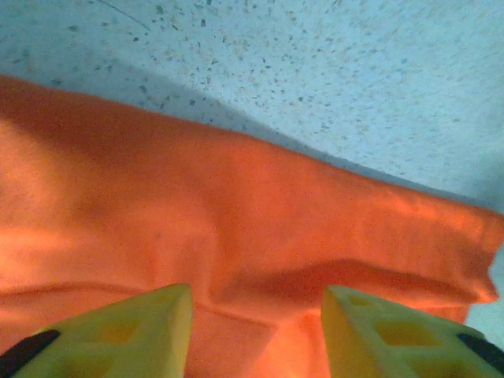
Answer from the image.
[INFO] distance, fingertips to the orange cloth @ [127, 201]: 7.6 cm
